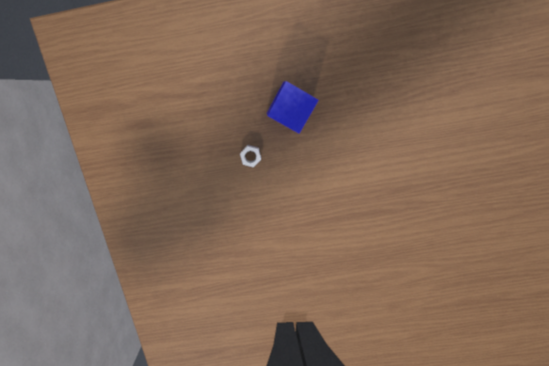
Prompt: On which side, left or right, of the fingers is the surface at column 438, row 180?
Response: right

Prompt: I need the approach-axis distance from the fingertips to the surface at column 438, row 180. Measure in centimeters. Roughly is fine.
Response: approximately 31 cm

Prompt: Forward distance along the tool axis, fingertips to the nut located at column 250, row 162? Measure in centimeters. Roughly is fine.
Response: approximately 30 cm

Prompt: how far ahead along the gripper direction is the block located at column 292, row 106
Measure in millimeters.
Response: approximately 273 mm

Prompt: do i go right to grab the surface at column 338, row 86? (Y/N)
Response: Y

